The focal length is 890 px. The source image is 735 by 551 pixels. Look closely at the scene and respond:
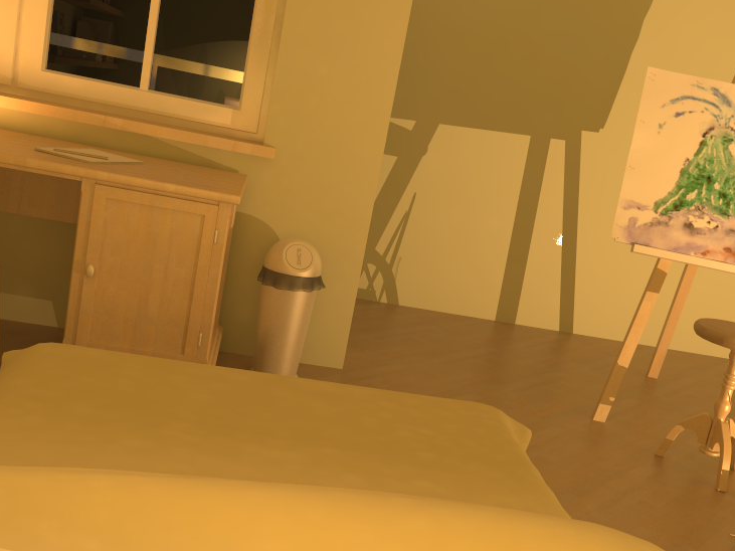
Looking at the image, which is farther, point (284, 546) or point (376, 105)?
point (376, 105)

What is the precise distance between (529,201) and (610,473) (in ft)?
7.49

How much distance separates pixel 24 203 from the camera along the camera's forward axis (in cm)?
336

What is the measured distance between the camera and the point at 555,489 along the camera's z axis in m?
2.82

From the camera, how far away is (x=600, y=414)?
362cm

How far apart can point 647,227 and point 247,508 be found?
2.67m

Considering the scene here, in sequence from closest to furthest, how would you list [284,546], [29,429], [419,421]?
[284,546], [29,429], [419,421]

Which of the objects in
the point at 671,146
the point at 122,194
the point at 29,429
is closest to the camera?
the point at 29,429

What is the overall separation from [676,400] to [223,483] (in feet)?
10.9

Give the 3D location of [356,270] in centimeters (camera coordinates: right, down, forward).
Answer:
(-4, -2, 360)

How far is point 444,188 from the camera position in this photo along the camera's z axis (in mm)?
4985

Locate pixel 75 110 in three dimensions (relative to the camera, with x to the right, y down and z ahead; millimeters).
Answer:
(-1056, -599, 3328)

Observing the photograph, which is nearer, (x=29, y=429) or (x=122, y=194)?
(x=29, y=429)

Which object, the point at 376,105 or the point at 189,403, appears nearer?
the point at 189,403

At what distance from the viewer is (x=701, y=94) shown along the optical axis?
11.7ft

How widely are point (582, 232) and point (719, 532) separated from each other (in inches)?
104

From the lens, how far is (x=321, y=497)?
1.34 m

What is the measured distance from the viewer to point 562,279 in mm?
5160

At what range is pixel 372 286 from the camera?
16.6 feet

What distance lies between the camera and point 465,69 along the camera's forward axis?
4.86m

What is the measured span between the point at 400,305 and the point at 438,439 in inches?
128

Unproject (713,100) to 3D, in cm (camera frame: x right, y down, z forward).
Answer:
(140, -71, 356)

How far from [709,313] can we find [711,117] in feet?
6.75
